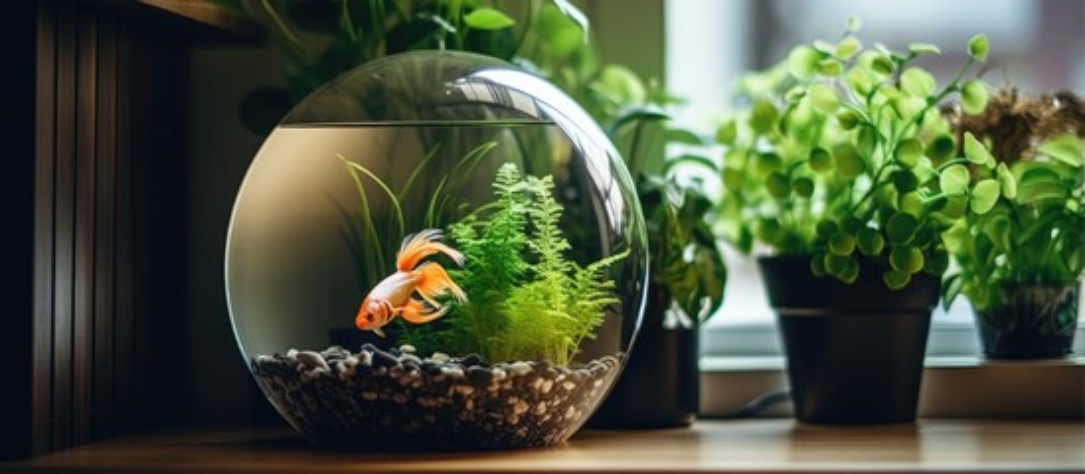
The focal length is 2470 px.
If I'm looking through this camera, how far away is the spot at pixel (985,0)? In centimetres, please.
The camera is 213.8 centimetres from the spot at pixel (985,0).
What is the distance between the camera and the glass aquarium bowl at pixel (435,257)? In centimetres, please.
Roughly 171.9 centimetres from the viewpoint.
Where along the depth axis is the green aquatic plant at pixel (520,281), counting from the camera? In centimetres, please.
I'd estimate 171.5 centimetres.
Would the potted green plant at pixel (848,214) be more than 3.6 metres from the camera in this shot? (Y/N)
N.
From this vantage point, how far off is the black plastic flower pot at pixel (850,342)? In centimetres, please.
The camera is 186.9 centimetres from the black plastic flower pot at pixel (850,342).
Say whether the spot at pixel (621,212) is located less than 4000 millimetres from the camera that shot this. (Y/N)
Y.
